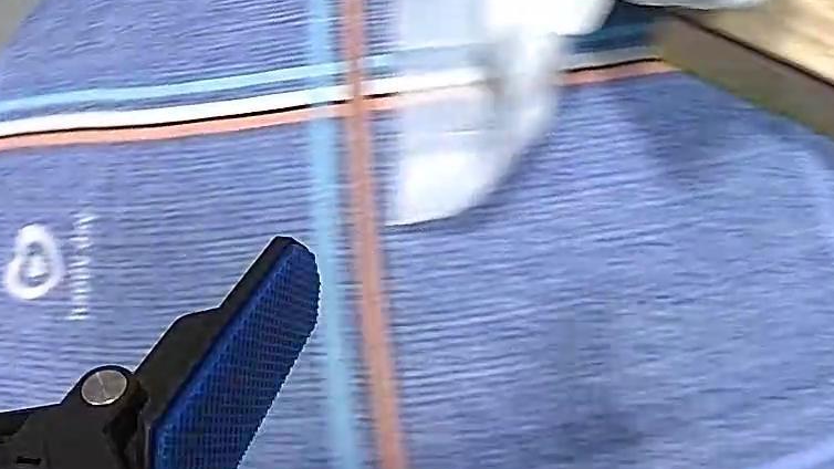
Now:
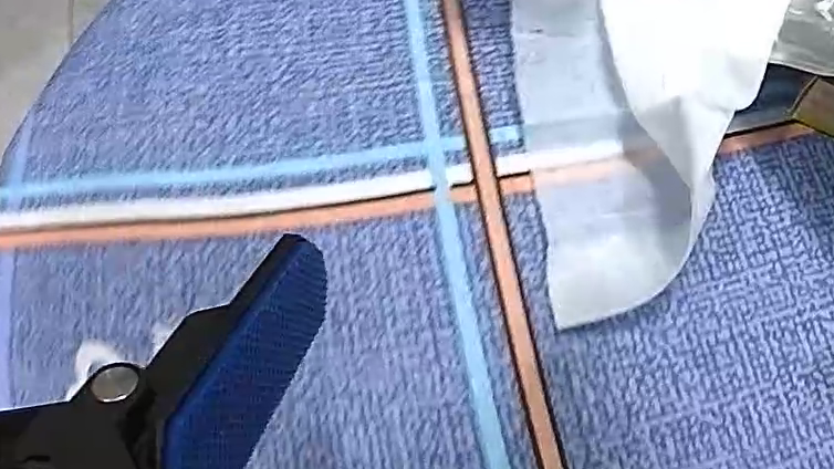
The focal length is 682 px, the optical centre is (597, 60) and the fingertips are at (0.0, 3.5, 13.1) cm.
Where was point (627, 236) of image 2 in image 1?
[469, 151]
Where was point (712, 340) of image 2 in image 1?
[538, 251]
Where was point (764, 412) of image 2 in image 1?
[583, 324]
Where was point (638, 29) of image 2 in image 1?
out of view
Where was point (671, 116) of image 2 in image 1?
[510, 43]
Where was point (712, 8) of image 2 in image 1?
out of view
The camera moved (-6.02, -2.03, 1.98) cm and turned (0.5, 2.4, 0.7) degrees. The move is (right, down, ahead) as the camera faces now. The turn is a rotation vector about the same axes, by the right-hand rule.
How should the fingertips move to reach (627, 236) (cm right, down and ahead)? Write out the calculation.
In image 1: (469, 151)
Lens distortion: small
Without the rotation = (469, 151) rotated by (-0.5, -2.4, -0.7) degrees = (440, 160)
Parallax in x = 440 − 627 = -187 px
Pixels from centre = 440 − 597 = -157 px
Depth = (focal length × move right − pixels from centre × move ahead) / parallax = (682 × (-6.02) − (-157) × 1.98) / (-187) = (-4105.64 − (-310.86)) / (-187) = -3794.78 / (-187) = 20.3 cm
Right of the camera ≈ 0.9 cm
Down from the camera ≈ 5.4 cm
From the fingertips = (right, down, depth) − fingertips = (0.9, 5.4, 20.3) − (0.0, 3.5, 13.1) = (0.9, 1.9, 7.2) cm
Would closing now pinch that exact spot? no
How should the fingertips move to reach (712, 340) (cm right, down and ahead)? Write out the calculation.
In image 1: (538, 251)
Lens distortion: noticeable, but triangulation still works here
Without the rotation = (538, 251) rotated by (-0.5, -2.4, -0.7) degrees = (511, 259)
Parallax in x = 511 − 712 = -201 px
Pixels from centre = 511 − 597 = -86 px
Depth = (focal length × move right − pixels from centre × move ahead) / parallax = (682 × (-6.02) − (-86) × 1.98) / (-201) = (-4105.64 − (-170.28)) / (-201) = -3935.36 / (-201) = 19.6 cm
Right of the camera ≈ 3.6 cm
Down from the camera ≈ 8.7 cm
From the fingertips = (right, down, depth) − fingertips = (3.6, 8.7, 19.6) − (0.0, 3.5, 13.1) = (3.6, 5.2, 6.5) cm
Would closing now pinch that exact spot? no
